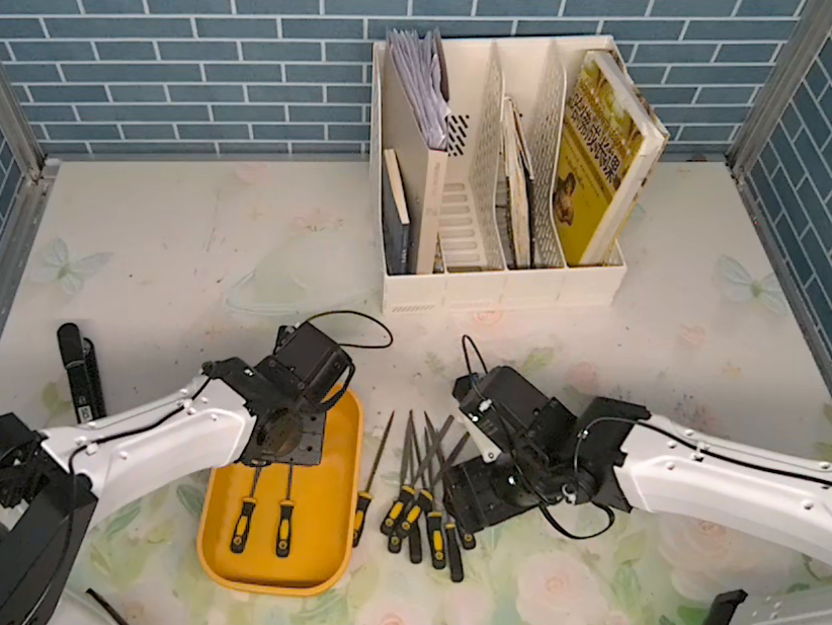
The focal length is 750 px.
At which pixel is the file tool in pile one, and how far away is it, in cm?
(407, 497), 86.7 cm
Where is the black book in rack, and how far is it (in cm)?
(400, 238), 93.3 cm
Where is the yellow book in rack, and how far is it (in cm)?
(613, 142), 93.8 cm
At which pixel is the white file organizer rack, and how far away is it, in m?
(501, 163), 0.932 m
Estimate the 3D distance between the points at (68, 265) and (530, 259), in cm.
67.5
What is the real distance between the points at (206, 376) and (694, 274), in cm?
77.8
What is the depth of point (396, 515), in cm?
84.1
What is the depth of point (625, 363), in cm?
100.6
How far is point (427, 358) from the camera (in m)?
1.00
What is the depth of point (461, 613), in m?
0.80
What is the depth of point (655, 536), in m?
0.85
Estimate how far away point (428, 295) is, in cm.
100.9
